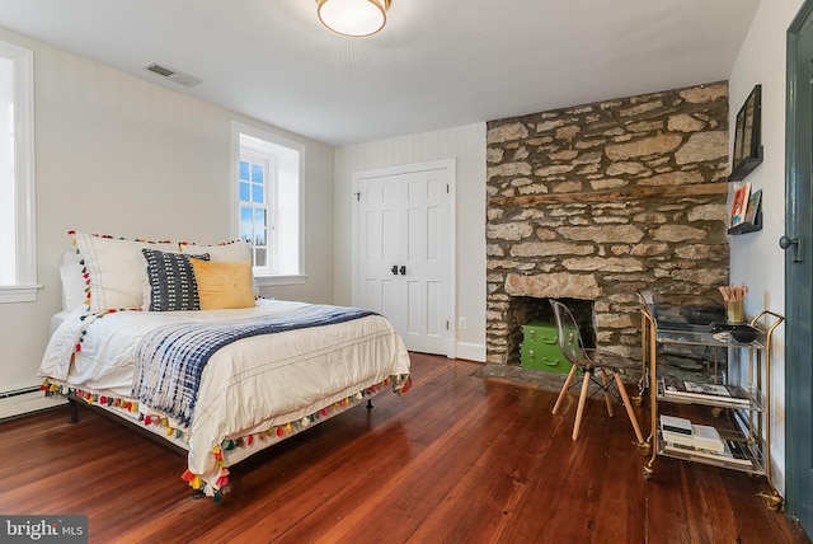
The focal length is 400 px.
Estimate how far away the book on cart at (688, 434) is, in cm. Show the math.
Endpoints: (660, 429), (722, 439)
True span ≈ 30.7 cm
Apparent span = √((722 - 660)² + (439 - 429)²) = 63 px
Depth = focal length · true span / apparent span = 400 · 30.7 / 63 = 194.9 cm
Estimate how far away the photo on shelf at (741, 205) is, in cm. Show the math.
Endpoints: (744, 183), (734, 226)
True span ≈ 27.3 cm
Apparent span = √((744 - 734)² + (226 - 183)²) = 44 px
Depth = focal length · true span / apparent span = 400 · 27.3 / 44 = 248.2 cm
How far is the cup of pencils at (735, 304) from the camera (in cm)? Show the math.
Endpoints: (733, 285), (733, 324)
True span ≈ 20.1 cm
Apparent span = 324 - 285 = 39 px
Depth = focal length · true span / apparent span = 400 · 20.1 / 39 = 206.2 cm
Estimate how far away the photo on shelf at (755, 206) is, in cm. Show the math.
Endpoints: (757, 189), (751, 224)
True span ≈ 19.9 cm
Apparent span = √((757 - 751)² + (224 - 189)²) = 36 px
Depth = focal length · true span / apparent span = 400 · 19.9 / 36 = 221.1 cm
